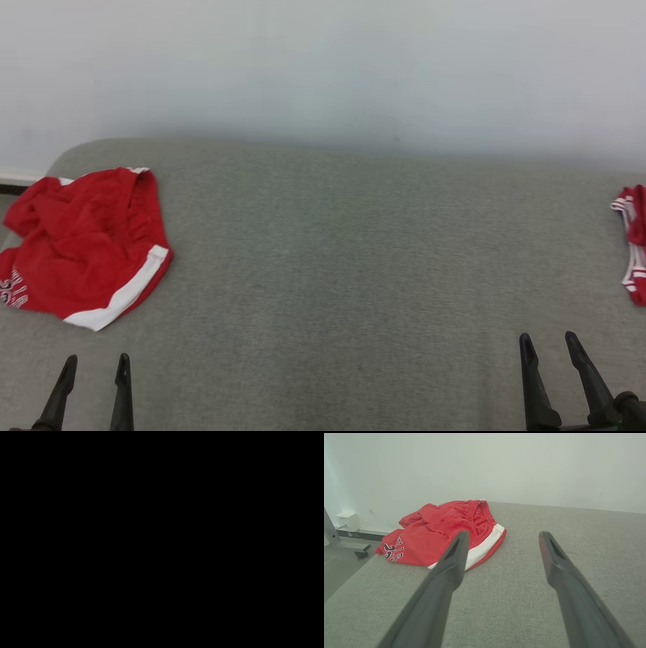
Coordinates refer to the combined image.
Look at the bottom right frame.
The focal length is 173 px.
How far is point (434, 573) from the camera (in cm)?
7.6
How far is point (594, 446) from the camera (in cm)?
56.6
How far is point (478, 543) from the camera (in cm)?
29.9
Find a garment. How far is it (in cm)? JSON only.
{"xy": [440, 532], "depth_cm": 33.7}
